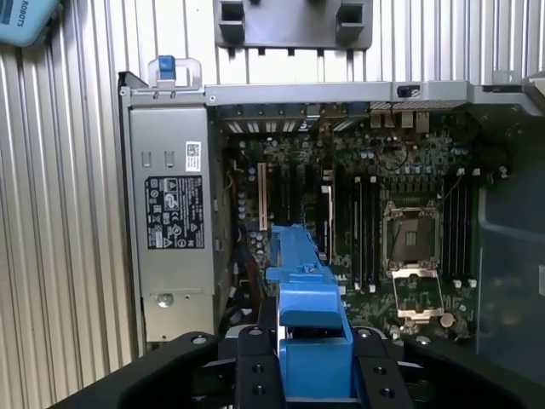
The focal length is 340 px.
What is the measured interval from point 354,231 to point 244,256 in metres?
0.153

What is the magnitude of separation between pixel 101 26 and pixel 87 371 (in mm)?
487

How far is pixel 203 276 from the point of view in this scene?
30.4cm

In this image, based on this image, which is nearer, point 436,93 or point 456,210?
point 436,93

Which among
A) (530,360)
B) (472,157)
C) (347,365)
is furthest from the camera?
(472,157)

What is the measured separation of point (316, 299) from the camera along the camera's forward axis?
0.114m

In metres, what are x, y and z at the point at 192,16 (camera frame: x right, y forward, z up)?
(-0.108, 0.450, 0.260)

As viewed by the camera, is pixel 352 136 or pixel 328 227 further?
pixel 352 136

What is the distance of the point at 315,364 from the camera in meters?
0.105

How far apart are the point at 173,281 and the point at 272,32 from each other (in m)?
0.345

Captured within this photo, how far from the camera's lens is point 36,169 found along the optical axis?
46.6 centimetres

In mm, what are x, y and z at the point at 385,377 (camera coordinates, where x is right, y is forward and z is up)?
(30, 89, -45)

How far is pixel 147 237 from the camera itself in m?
0.299

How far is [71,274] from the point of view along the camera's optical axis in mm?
482

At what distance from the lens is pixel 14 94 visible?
0.457 metres

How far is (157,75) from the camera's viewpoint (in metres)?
0.306

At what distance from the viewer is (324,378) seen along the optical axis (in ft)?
0.343

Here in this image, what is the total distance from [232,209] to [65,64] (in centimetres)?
30.3

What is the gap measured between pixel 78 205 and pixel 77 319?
16.7 cm

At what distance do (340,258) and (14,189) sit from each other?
463 millimetres

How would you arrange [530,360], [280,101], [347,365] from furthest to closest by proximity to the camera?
[530,360] → [280,101] → [347,365]

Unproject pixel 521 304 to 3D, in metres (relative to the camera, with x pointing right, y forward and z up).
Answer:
(0.283, 0.379, -0.108)
